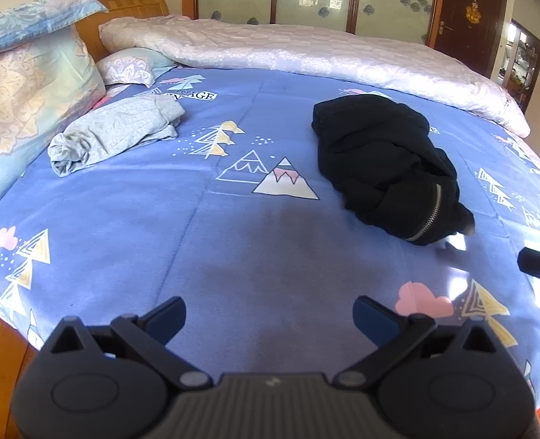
lens-to-grey garment at (x=112, y=134) distance	36.6 cm
front-most of the spot at (x=264, y=246), the spot at (x=226, y=170)	The spot at (x=264, y=246)
true distance the spot at (x=264, y=246) to the spot at (x=279, y=114)	32.1 cm
the spot at (x=279, y=114) distance to camera	48.2 cm
the spot at (x=452, y=347)/the spot at (x=134, y=171) closer to camera	The spot at (x=452, y=347)
